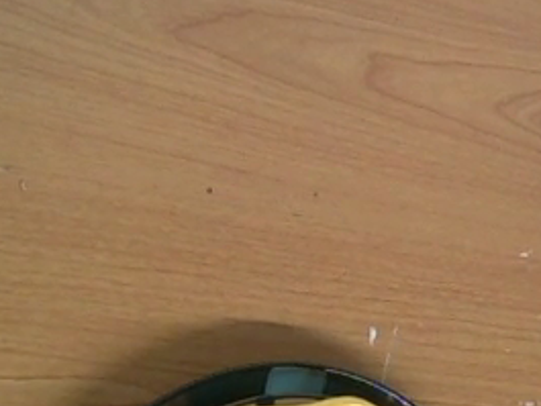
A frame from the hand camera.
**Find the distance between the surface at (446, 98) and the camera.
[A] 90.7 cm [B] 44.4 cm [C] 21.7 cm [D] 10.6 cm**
[B]

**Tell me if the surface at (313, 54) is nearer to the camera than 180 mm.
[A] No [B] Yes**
[A]

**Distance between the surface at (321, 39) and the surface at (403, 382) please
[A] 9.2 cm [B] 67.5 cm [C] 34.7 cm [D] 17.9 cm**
[D]

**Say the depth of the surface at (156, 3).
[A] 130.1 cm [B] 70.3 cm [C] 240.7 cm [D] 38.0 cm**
[D]

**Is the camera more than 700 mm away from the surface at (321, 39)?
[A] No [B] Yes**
[A]

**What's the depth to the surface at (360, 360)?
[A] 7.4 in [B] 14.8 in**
[B]

